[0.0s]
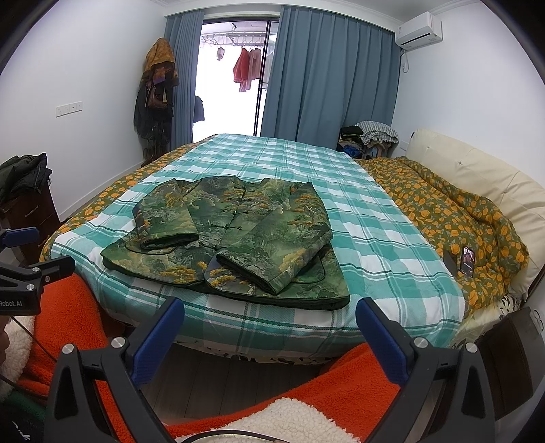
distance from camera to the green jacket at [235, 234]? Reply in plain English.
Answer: The distance between the lens and the green jacket at [235, 234] is 53.0 centimeters.
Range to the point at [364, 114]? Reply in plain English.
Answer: The point at [364, 114] is at a depth of 235.6 centimeters.
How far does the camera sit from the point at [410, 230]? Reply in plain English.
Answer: The point at [410, 230] sits 76.7 centimeters from the camera.
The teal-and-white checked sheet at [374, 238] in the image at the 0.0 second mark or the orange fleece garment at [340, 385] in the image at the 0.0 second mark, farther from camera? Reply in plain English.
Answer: In terms of distance to the camera, between the teal-and-white checked sheet at [374, 238] in the image at the 0.0 second mark and the orange fleece garment at [340, 385] in the image at the 0.0 second mark the larger belongs to the teal-and-white checked sheet.
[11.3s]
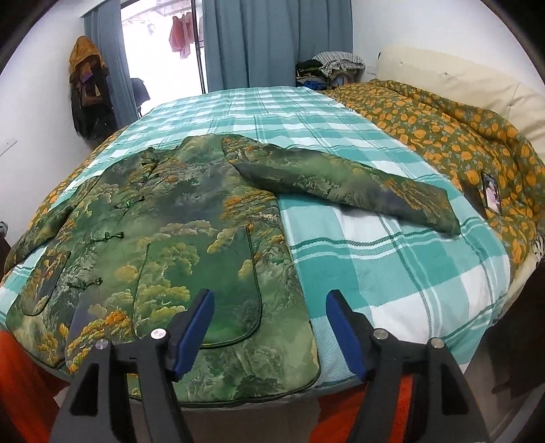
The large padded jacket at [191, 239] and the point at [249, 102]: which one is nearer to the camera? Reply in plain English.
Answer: Between the large padded jacket at [191, 239] and the point at [249, 102], the one closer to the camera is the large padded jacket at [191, 239].
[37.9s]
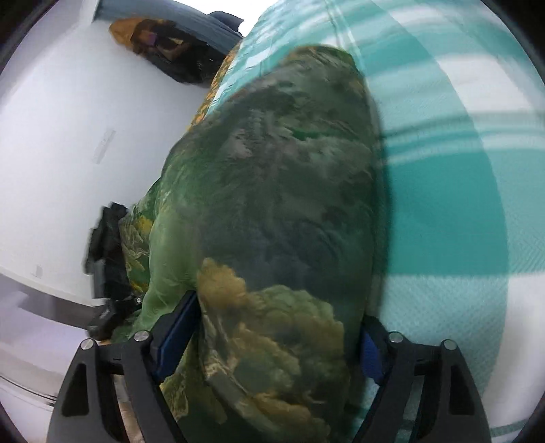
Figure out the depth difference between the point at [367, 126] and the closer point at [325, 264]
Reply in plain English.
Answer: The point at [367, 126] is farther from the camera than the point at [325, 264] by 2.2 centimeters.
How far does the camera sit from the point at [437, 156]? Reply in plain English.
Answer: The image puts the point at [437, 156] at a depth of 8.0 centimeters.
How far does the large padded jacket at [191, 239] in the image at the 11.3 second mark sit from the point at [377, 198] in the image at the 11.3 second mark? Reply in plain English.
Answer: The 3D distance between the point at [377, 198] in the image at the 11.3 second mark and the large padded jacket at [191, 239] in the image at the 11.3 second mark comes to 29.6 centimeters.
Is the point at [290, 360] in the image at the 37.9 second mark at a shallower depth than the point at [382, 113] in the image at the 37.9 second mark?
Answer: yes
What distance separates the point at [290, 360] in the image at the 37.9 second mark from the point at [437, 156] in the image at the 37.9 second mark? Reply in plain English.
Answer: The segment joining the point at [290, 360] in the image at the 37.9 second mark and the point at [437, 156] in the image at the 37.9 second mark has a length of 12.3 centimeters.
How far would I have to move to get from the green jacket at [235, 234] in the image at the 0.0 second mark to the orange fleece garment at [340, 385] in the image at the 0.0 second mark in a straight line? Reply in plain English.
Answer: As the crow flies, the green jacket at [235, 234] in the image at the 0.0 second mark to the orange fleece garment at [340, 385] in the image at the 0.0 second mark is 41.3 centimeters.
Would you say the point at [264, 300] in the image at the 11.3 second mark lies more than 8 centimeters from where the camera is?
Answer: yes
